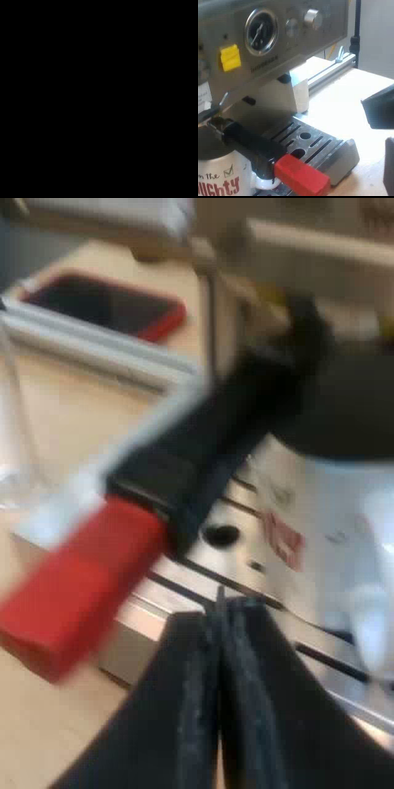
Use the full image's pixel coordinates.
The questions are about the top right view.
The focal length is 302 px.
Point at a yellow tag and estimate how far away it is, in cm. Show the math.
Position in the image: (230, 57)
Edges: (227, 46), (233, 69)
Apparent size = √((233 − 227)² + (69 − 46)²) = 24 px
True size ≈ 2.2 cm
Distance = focal length × true size ÷ apparent size = 302 × 2.2 ÷ 24 = 27.7 cm
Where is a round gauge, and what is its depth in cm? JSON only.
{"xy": [261, 31], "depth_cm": 28.8}
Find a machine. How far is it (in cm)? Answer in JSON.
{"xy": [248, 41], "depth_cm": 28.1}
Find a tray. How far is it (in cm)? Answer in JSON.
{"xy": [323, 148], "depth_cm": 46.8}
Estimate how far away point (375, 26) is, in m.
1.33
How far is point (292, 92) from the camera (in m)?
0.55
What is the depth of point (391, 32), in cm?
128.4
